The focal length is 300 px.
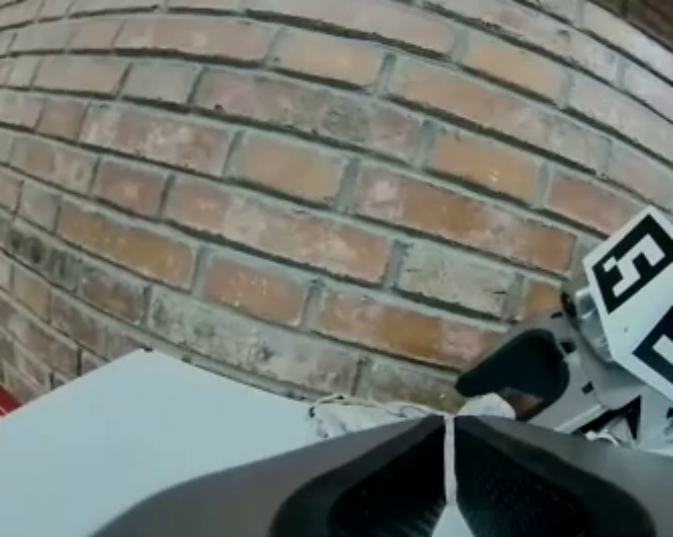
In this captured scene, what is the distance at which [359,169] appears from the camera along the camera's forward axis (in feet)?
0.904

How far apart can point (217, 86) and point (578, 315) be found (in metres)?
0.379

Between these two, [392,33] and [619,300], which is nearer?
[619,300]

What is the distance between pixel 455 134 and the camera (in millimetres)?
255

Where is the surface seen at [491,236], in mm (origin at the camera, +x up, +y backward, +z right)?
(31, -255, 140)

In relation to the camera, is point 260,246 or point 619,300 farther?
point 260,246

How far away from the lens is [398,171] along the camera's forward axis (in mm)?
269

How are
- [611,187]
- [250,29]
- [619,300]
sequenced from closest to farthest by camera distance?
[619,300] < [611,187] < [250,29]

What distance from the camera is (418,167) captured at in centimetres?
26.5

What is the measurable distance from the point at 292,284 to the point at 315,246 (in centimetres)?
4.1

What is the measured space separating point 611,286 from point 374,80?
268 millimetres

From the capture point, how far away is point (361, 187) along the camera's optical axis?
0.907ft

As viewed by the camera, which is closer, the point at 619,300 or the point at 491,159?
the point at 619,300

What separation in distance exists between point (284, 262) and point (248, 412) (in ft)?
0.503

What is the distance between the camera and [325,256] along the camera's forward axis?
28.7cm

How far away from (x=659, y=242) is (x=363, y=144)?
0.802ft

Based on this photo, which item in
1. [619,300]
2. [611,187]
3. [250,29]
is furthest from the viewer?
[250,29]

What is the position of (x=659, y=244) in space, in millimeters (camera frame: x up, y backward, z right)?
(13, -94, 154)

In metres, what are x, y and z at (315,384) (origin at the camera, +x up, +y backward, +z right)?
(-0.112, -0.298, -0.024)

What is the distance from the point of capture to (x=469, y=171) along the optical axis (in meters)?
0.255

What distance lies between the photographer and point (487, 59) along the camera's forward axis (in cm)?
24.2

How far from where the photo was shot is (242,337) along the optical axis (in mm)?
309

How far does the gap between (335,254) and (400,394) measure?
0.487 ft
